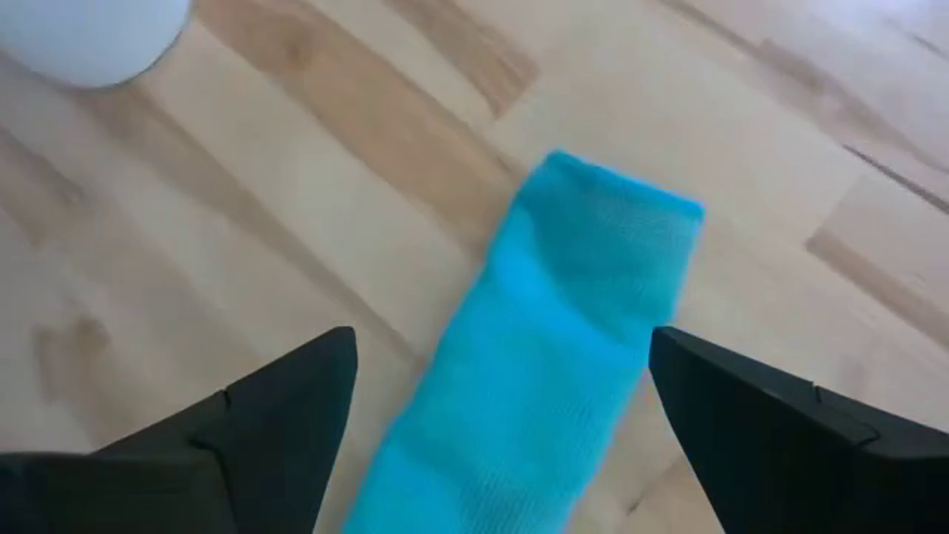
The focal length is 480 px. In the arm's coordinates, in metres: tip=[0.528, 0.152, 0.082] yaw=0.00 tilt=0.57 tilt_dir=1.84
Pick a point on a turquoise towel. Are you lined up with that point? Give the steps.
Turquoise towel: at (556, 334)
Going straight down, the gripper lands at: (538, 355)
Gap right in the image ≈ 0.007 m
Gap up in the image ≈ 0.009 m
Image right, in the arm's axes = (cos(yaw), sin(yaw)) = (cos(0.00), sin(0.00)) = (1.000, 0.000)
Image up, in the arm's axes = (-sin(yaw), cos(yaw)) = (0.000, 1.000)
Move = gap right · image right + gap up · image up = 0.007 · (1.000, 0.000) + 0.009 · (0.000, 1.000) = (0.007, 0.009) m
New position = tip + move = (0.528, 0.152) + (0.007, 0.009) = (0.535, 0.161) m
Distance to move = √(0.007² + 0.009²) = 0.011 m
Lined up (within 0.02 m)? 0.011 < 0.02, so yes
